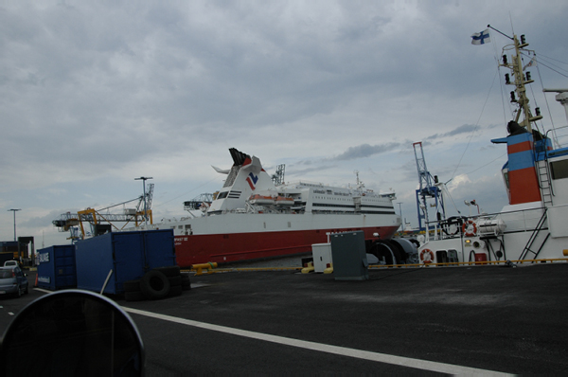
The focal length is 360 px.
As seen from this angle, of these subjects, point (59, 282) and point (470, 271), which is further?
point (59, 282)

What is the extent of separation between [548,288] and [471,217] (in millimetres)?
6857

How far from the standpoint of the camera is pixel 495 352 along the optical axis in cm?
389

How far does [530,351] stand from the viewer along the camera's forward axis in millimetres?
3830

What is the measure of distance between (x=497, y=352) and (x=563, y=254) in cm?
840

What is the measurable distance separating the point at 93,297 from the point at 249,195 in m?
35.6

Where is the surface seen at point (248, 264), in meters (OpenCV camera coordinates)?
(-2.99, 6.41, 30.62)

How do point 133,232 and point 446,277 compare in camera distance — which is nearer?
point 446,277

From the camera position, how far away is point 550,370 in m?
3.34

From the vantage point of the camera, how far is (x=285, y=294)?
9.31 meters

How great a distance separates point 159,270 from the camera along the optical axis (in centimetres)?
1128

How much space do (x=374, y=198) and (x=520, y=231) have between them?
129ft

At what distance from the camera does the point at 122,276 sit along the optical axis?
37.7ft

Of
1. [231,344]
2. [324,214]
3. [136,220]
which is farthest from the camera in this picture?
[136,220]

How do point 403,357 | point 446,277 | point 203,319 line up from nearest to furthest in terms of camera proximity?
point 403,357, point 203,319, point 446,277

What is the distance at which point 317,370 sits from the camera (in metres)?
3.81

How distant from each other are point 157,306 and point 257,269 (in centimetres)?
928

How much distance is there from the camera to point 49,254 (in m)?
16.0

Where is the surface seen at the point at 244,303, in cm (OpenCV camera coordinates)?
(-91, 266, 842)

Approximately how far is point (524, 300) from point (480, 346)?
247 centimetres

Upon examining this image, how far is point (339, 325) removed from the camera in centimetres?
562

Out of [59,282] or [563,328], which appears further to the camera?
[59,282]

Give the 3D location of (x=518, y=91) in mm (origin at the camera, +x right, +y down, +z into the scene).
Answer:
(10082, -4175, 15664)
